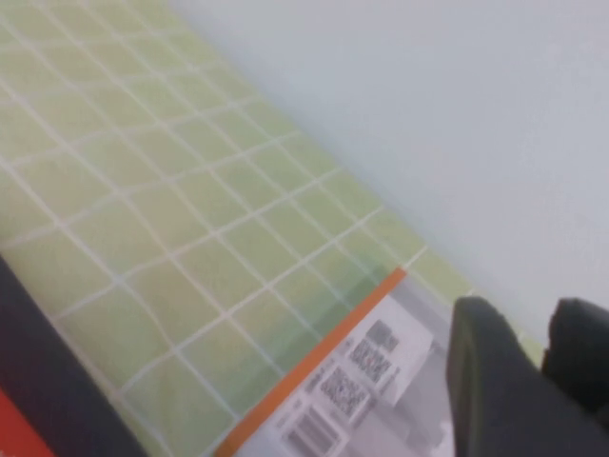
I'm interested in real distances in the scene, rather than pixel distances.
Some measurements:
For the log: distance between the spot at pixel (x=86, y=69) and the spot at pixel (x=250, y=391)? Roughly is fine.
Answer:
About 24 cm, straight-line.
For the log: distance between the spot at pixel (x=422, y=66) and the spot at pixel (x=194, y=56)? Roughly is fine.
Answer:
About 18 cm, straight-line.
For the log: distance between the spot at pixel (x=196, y=307) and the spot at pixel (x=602, y=212)? Roughly is fine.
Answer:
About 27 cm, straight-line.
Which lies at the greater depth: the spot at pixel (x=55, y=288) or the spot at pixel (x=194, y=56)?
Answer:
That's the spot at pixel (x=194, y=56).
Estimate depth: the spot at pixel (x=86, y=69). Roughly is fine.
Answer:
It's 39 cm away.
Give me the range from the camera to the spot at pixel (x=250, y=391). Roughly is fine.
Answer:
Around 29 cm.
